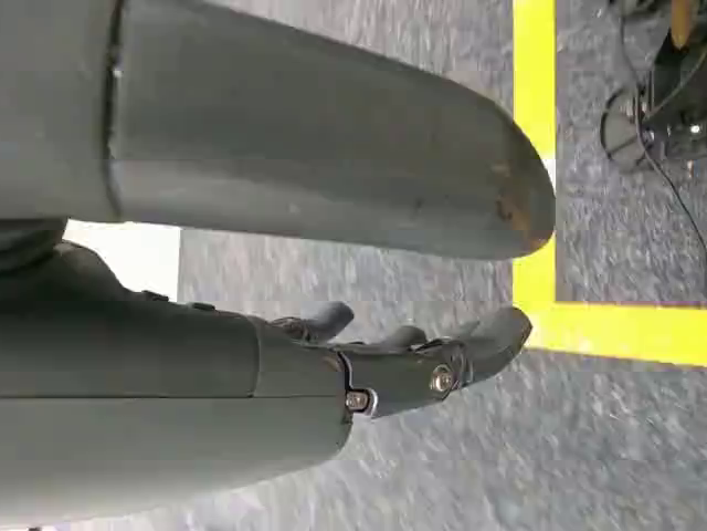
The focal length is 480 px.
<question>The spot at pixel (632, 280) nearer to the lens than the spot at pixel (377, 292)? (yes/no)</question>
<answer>yes</answer>
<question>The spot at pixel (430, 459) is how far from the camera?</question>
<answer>around 70.6 centimetres</answer>
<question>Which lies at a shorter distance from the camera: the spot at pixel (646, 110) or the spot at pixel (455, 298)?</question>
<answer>the spot at pixel (646, 110)</answer>
